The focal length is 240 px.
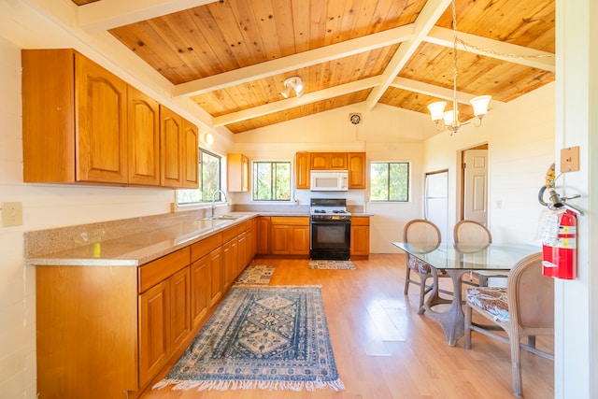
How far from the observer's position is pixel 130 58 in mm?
2049

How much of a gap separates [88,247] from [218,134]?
295 cm

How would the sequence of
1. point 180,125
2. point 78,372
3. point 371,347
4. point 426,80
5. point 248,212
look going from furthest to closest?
point 248,212 > point 426,80 > point 180,125 > point 371,347 > point 78,372

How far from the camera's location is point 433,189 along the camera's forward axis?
4.73 metres

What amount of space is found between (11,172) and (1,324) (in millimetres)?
755

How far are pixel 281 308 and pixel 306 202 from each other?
2791mm

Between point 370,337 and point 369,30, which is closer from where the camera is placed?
point 370,337

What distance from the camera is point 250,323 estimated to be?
7.34 ft

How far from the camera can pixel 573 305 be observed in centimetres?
96

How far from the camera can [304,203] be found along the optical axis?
5.09 metres

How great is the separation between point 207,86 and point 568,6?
8.97ft

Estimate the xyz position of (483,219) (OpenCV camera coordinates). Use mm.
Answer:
(3021, 321, 4004)

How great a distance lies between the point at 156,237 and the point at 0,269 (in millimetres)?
841

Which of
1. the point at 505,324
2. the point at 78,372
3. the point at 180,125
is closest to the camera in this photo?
the point at 78,372

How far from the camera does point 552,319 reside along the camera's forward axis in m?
1.51

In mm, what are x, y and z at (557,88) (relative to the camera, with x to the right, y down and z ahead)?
(1073, -462, 1016)

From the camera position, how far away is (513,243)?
2.89 meters

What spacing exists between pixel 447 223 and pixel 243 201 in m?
3.84

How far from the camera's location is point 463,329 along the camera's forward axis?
2.04 m

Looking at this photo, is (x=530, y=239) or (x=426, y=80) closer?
(x=530, y=239)

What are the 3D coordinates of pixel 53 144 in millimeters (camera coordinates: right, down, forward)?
(-1287, -289, 1283)

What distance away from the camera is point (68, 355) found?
134 centimetres

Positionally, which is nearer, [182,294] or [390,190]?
[182,294]
